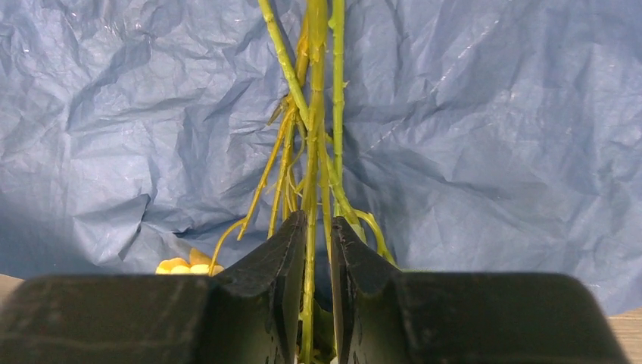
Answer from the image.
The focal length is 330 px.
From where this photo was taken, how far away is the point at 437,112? about 0.157 m
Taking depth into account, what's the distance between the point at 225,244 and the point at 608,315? about 0.229 m
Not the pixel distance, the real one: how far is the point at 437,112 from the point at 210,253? about 0.173 m
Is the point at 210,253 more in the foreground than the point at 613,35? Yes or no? no
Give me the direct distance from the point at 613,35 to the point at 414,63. about 0.077 m
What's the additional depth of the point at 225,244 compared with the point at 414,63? about 0.074 m
